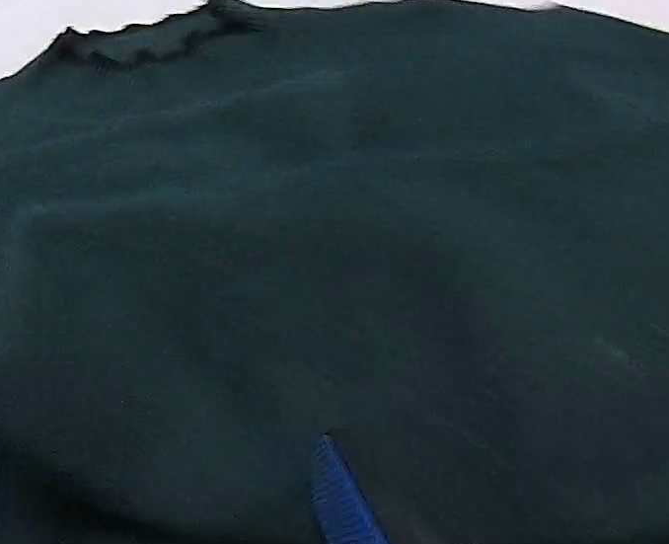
Prompt: Give me the depth of the spot at pixel [434, 283].
Response: around 17.8 cm

Prompt: Does the spot at pixel [540, 85] sit beyond the 50 cm mark from the camera? True or false?
Response: false

Prompt: does the spot at pixel [246, 487] exceed 31 cm in distance from the camera
True or false?
Response: false

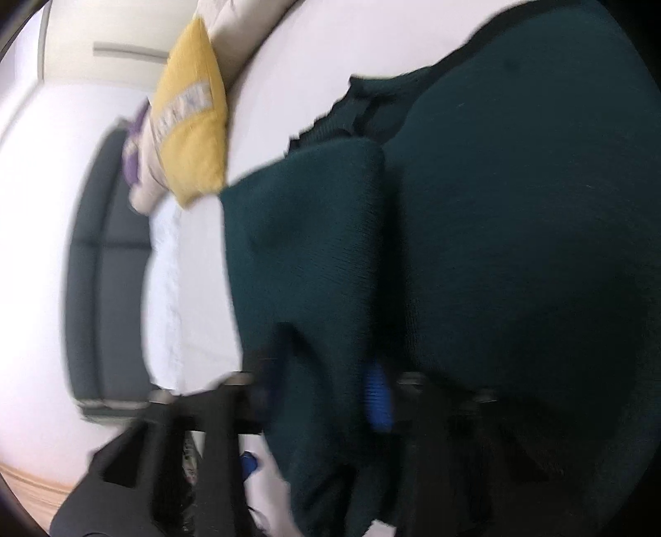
Prompt: Give me the depth of the spot at pixel [481, 400].
Response: around 6.4 cm

Prompt: Does the spot at pixel [339, 99] sit beyond the 8 cm mark from the camera? True or false?
Response: true

Prompt: does the spot at pixel [116, 171] exceed 200 cm in distance from the camera
True or false?
Response: false

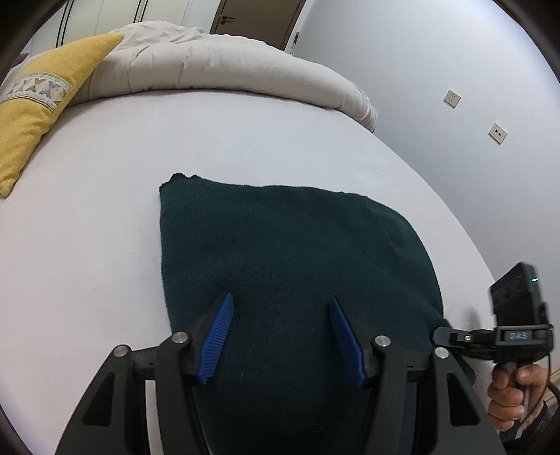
Prompt: Give me the depth of the spot at pixel [292, 128].
Response: around 36.9 cm

Prompt: Does the spot at pixel [175, 134] sit beyond the 12 cm mark from the camera? True or false?
Response: true

Prompt: does the spot at pixel [236, 61] exceed 84 cm in distance from the camera
True or false?
Response: false

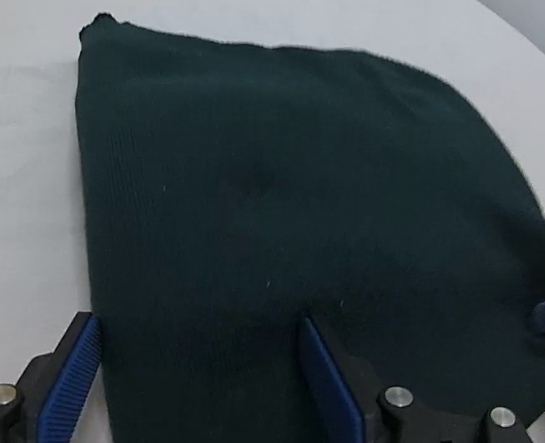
Prompt: Give me the depth of the spot at pixel [330, 389].
Response: around 8.7 cm

Prompt: Does the spot at pixel [415, 165] sit beyond the 10 cm mark from the camera? True or false?
Response: true

Prompt: does the spot at pixel [292, 261] exceed 6 cm in distance from the camera
True or false?
Response: true

